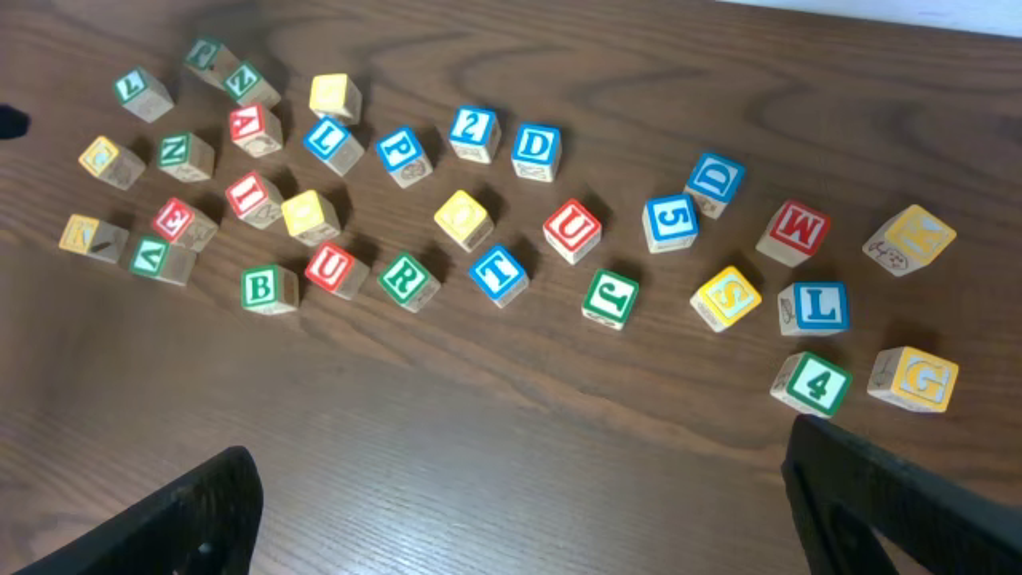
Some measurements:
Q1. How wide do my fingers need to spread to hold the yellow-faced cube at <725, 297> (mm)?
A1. About 36 millimeters

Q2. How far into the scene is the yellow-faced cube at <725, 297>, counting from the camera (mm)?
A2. About 333 millimeters

